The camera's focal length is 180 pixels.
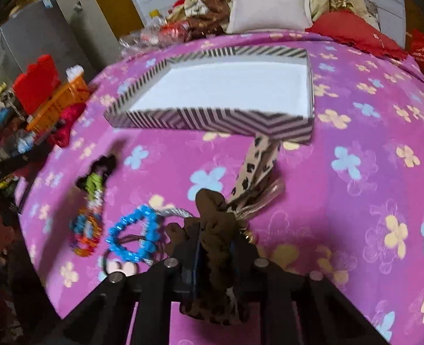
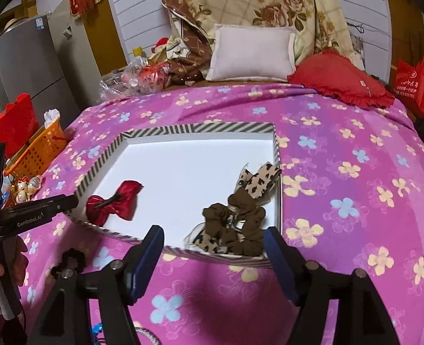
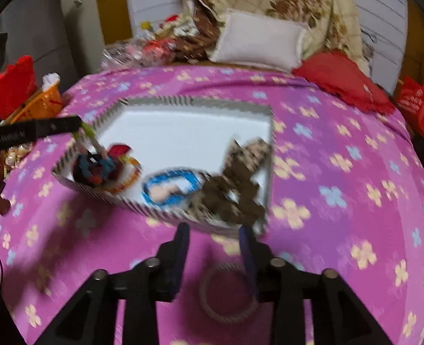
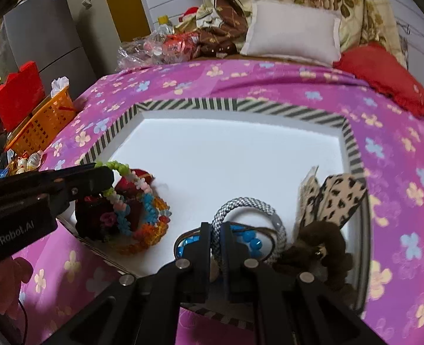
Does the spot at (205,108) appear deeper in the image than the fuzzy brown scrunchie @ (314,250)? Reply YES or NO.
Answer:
YES
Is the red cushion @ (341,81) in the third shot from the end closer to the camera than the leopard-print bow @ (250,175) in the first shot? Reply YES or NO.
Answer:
NO
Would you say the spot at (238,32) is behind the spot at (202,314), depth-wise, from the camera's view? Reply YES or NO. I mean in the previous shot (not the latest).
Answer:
YES
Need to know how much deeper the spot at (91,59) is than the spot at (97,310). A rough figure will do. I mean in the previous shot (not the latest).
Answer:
roughly 1109mm
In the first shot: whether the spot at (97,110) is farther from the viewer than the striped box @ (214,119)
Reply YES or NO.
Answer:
YES
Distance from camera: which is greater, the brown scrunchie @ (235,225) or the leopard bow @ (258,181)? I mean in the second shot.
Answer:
the leopard bow
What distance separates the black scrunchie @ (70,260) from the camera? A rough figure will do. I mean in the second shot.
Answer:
roughly 192mm
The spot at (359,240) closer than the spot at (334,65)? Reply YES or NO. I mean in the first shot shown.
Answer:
YES
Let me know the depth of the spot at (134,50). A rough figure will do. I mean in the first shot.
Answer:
roughly 731mm
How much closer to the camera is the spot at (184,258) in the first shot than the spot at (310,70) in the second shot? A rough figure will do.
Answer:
435mm
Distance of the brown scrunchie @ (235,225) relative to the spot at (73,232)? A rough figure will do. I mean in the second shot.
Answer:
roughly 279mm
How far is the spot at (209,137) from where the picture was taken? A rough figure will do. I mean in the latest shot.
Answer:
roughly 233mm
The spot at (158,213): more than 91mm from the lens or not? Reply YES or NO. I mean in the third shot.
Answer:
YES
